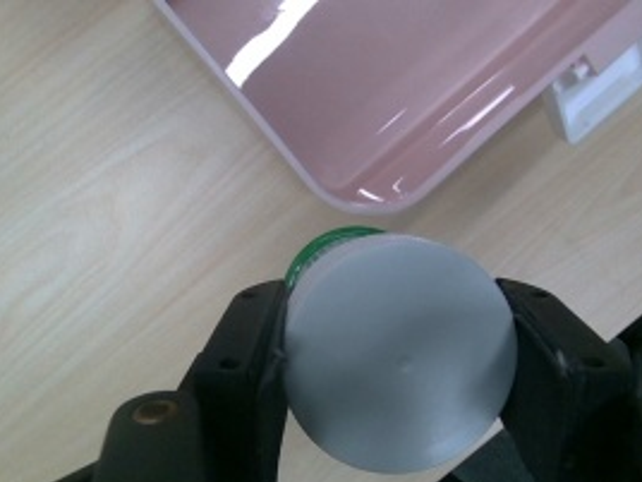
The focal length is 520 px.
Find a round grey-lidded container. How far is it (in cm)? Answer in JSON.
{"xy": [396, 353], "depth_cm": 8.8}
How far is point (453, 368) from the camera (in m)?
0.089
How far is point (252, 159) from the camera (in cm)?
27.6
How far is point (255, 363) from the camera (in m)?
0.077
